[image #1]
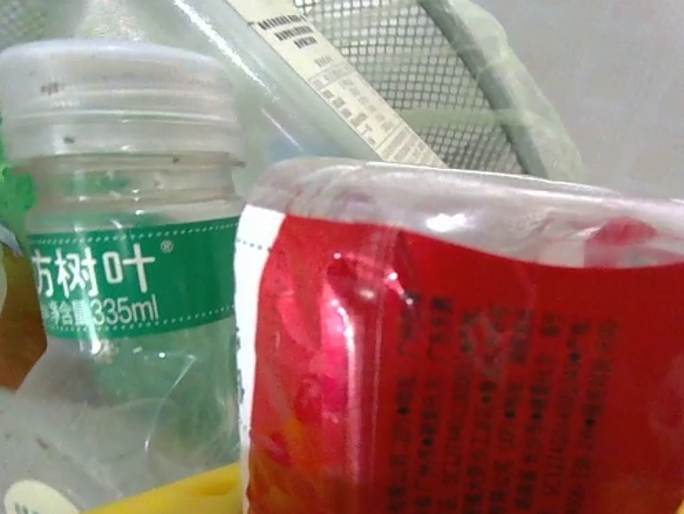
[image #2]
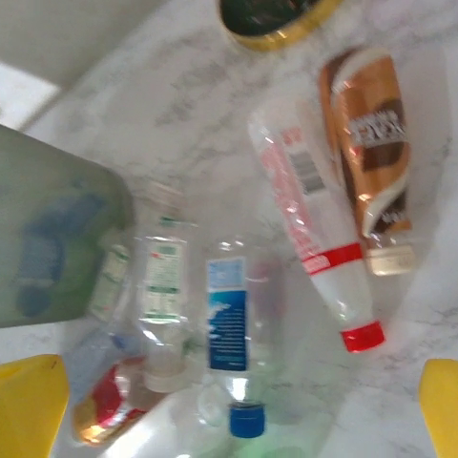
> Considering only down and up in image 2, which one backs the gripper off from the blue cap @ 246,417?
Up
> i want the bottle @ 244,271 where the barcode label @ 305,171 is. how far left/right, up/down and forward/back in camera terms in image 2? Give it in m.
Right by 0.046 m; up by 0.077 m; back by 0.019 m
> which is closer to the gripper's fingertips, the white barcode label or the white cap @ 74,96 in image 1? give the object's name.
The white cap
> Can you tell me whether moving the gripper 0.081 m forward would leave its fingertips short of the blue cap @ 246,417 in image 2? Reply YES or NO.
YES
